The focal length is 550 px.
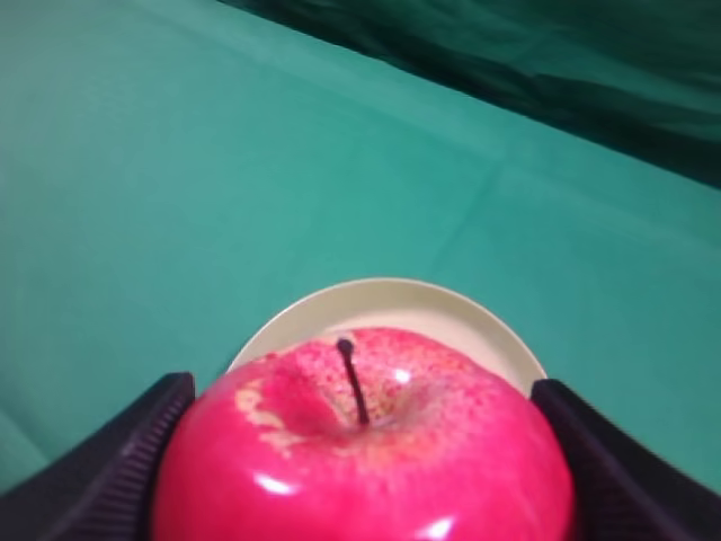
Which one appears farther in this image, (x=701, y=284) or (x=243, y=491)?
(x=701, y=284)

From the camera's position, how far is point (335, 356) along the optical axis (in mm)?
115

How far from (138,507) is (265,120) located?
0.328 m

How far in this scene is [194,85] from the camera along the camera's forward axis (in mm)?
396

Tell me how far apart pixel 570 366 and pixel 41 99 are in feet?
1.285

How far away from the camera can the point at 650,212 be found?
33.4 centimetres

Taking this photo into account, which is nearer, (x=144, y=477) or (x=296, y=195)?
(x=144, y=477)

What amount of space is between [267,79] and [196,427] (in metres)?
0.346

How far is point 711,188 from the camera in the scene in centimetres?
33.7

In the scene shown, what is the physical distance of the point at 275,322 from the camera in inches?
12.15

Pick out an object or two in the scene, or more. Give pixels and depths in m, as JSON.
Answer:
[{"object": "plate", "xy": [389, 317], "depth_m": 0.315}, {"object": "apple", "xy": [361, 452], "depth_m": 0.087}]

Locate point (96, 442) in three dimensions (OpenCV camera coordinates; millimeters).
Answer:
(-41, 29, 89)

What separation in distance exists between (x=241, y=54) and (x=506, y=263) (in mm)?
244

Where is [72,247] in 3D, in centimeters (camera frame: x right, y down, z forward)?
(-18.0, -0.9, 35.1)

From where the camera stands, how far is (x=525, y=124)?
0.368 metres

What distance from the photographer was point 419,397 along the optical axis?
4.15 inches

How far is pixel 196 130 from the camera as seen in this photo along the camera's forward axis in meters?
0.382

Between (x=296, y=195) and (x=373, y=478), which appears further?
(x=296, y=195)
